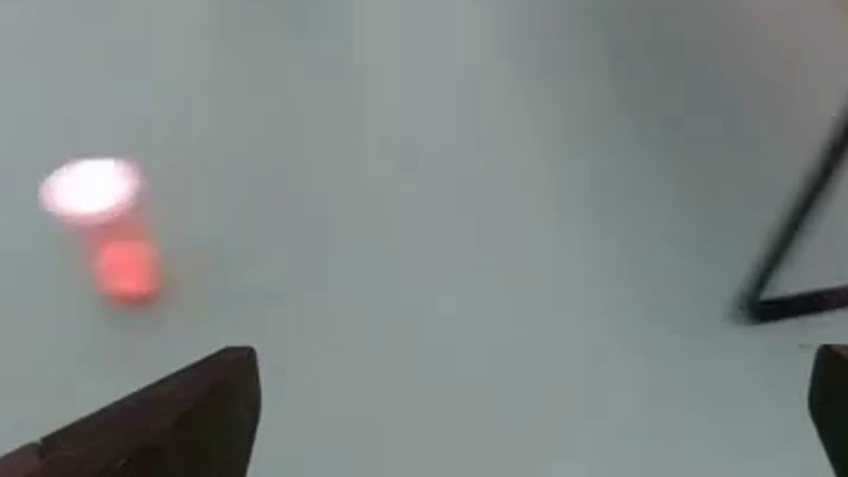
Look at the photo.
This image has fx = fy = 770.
(1) For the next grasp on the small pink bottle at (93,188), shift left or shift right? Tell me briefly.
Solution: The small pink bottle at (93,188)? left.
(2) In this picture, how far from the camera is the small pink bottle at (93,188)? Tell me briefly.
Solution: 26.5 cm from the camera.
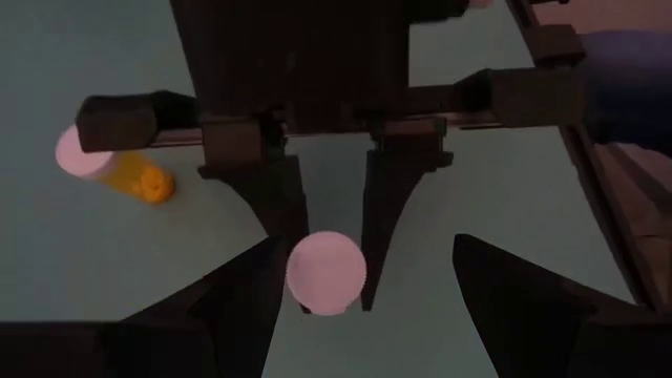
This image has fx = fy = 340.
(3) For the next grasp on the small bottle at (122,169), shift left or shift right? Tell me briefly.
Solution: The small bottle at (122,169)? left.
(4) In this picture, how far from the camera is the small bottle at (122,169)? Tell me briefly.
Solution: 16.4 cm from the camera.
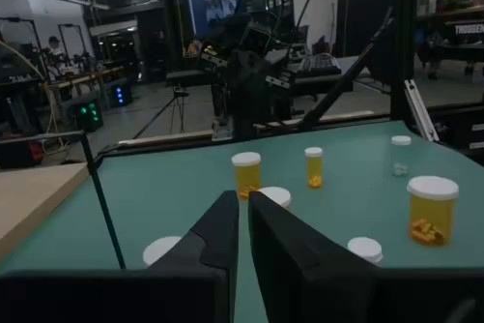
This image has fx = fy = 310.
(5) For the next grasp on the white cap at (429,187), shift left or shift right? Tell me briefly.
Solution: The white cap at (429,187)? right.
(6) In this picture, how far from the camera is the white cap at (429,187)? Tell me briefly.
Solution: 32.9 cm from the camera.
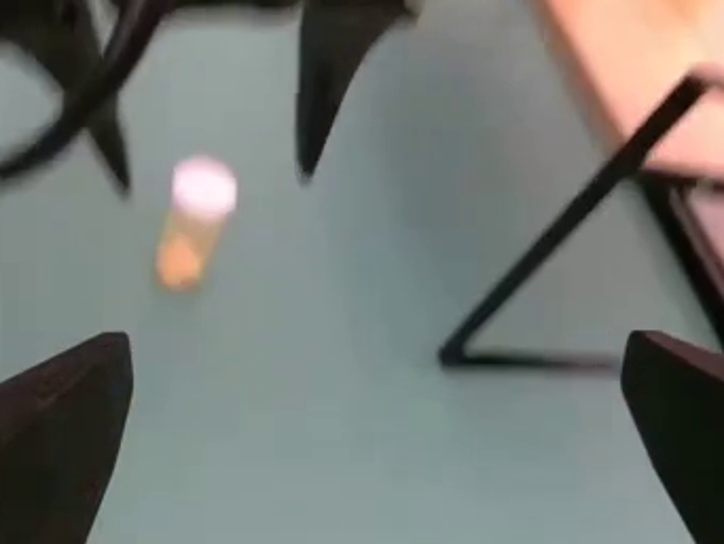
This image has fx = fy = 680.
(7) For the next grasp on the pale yellow bottle at (206,183), shift left or shift right? Tell me briefly.
Solution: The pale yellow bottle at (206,183)? left.
(8) In this picture, how far from the camera is the pale yellow bottle at (206,183)? Tell me briefly.
Solution: 28.1 cm from the camera.
